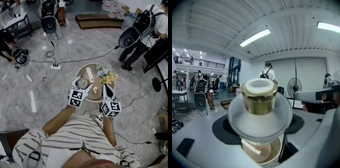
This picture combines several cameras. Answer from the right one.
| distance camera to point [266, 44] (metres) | 1.79 |
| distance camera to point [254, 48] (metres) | 2.09 |
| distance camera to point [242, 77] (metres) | 4.03 |
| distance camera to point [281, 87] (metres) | 1.84 |
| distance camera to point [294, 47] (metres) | 1.57 |
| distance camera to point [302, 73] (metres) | 1.78 |
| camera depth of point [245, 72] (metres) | 3.78 |
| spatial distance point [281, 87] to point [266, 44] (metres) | 1.95 |
